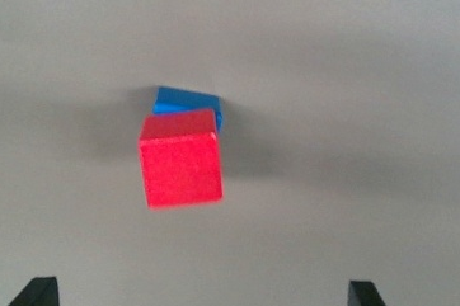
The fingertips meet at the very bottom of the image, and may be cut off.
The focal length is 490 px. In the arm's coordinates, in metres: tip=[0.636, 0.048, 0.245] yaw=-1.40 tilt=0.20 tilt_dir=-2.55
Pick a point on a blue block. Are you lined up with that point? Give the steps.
Blue block: pixel (172, 99)
Where the gripper would land: (201, 125)
Offset right in the image ≈ -0.021 m
Offset up in the image ≈ 0.004 m
Image right, in the arm's axes = (cos(yaw), sin(yaw)) = (cos(-1.40), sin(-1.40)) = (0.170, -0.985)
Image up, in the arm's axes = (-sin(yaw), cos(yaw)) = (0.985, 0.170)
Move = offset right × image right + offset up × image up = -0.021 × (0.170, -0.985) + 0.004 × (0.985, 0.170) = (0.000, 0.021) m
New position = tip + move = (0.636, 0.048) + (0.000, 0.021) = (0.636, 0.069) m
Distance to move = √(0.000² + 0.021²) = 0.021 m
Lined up (within 0.02 m)? 0.021 ≥ 0.02, so no
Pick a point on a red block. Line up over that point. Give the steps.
Red block: pixel (178, 144)
Where the gripper would land: (201, 125)
Offset right in the image ≈ -0.015 m
Offset up in the image ≈ -0.008 m
Image right, in the arm's axes = (cos(yaw), sin(yaw)) = (cos(-1.40), sin(-1.40)) = (0.170, -0.985)
Image up, in the arm's axes = (-sin(yaw), cos(yaw)) = (0.985, 0.170)
Move = offset right × image right + offset up × image up = -0.015 × (0.170, -0.985) + (-0.008) × (0.985, 0.170) = (-0.010, 0.013) m
New position = tip + move = (0.636, 0.048) + (-0.010, 0.013) = (0.626, 0.061) m
Distance to move = √((-0.010)² + 0.013²) = 0.016 m
Lined up to begin with (within 0.02 m)? 0.016 < 0.02, so yes
